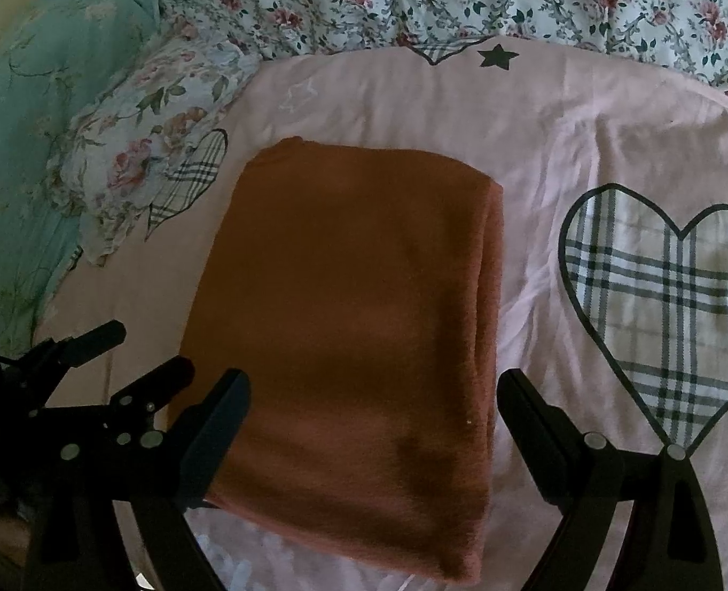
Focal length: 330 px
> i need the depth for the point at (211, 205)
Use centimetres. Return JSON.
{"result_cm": 36.4}
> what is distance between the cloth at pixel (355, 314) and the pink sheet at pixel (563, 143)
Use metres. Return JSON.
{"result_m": 0.219}
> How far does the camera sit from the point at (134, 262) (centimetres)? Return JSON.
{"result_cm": 39.6}
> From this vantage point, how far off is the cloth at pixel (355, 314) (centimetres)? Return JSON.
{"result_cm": 18.8}
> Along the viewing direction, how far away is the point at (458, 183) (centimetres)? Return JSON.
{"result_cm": 19.6}
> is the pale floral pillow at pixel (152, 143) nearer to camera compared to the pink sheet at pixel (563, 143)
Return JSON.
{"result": false}
